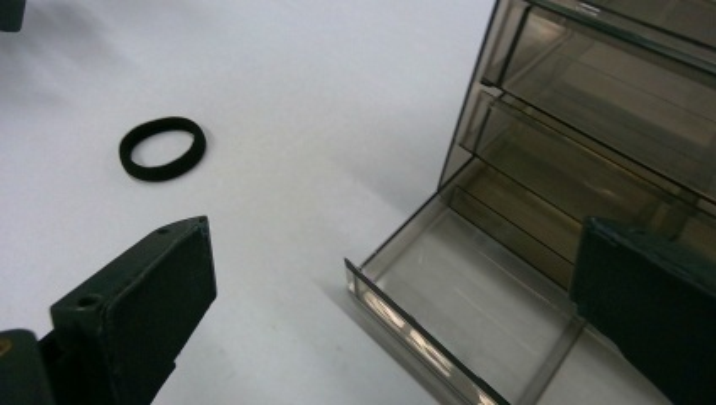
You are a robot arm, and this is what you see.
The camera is 15.4 cm above the table.
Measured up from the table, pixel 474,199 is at 1.9 cm.
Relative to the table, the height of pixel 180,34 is 0.0 cm.
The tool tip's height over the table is 5.7 cm.
